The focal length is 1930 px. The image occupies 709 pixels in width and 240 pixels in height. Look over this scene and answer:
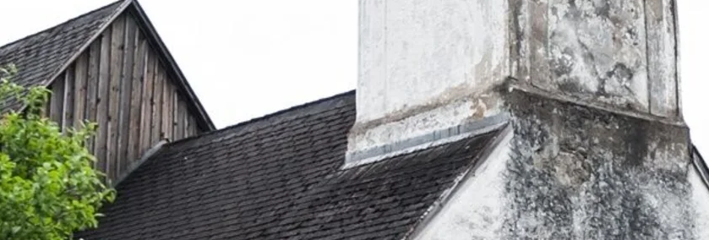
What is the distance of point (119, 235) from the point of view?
20965 mm

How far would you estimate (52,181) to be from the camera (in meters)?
13.3

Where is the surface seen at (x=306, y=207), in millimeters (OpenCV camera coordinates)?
(-455, 832, 18542)

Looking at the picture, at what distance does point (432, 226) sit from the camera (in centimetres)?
1658

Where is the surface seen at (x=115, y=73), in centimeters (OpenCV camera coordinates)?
(-293, -57, 2414)

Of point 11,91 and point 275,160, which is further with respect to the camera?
point 275,160

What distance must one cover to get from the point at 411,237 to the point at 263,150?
16.3ft

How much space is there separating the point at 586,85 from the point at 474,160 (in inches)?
70.3

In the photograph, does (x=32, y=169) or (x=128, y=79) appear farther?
(x=128, y=79)

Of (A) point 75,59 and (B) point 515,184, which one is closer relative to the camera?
(B) point 515,184

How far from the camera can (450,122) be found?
1807cm

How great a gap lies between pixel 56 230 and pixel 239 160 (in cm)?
766

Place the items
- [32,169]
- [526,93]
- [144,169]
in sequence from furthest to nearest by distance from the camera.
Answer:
[144,169], [526,93], [32,169]

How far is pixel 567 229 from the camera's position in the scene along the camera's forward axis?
57.6ft

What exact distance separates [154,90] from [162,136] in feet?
2.21

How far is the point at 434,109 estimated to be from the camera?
720 inches

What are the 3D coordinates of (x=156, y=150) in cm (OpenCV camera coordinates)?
(-239, 37, 2377)

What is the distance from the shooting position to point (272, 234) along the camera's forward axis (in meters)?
18.4

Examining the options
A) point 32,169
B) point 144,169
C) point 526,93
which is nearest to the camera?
point 32,169

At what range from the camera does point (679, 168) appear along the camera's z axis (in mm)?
18575

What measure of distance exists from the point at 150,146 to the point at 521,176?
7581mm

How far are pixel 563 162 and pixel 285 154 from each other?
3.83m

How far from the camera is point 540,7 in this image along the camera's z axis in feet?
59.3
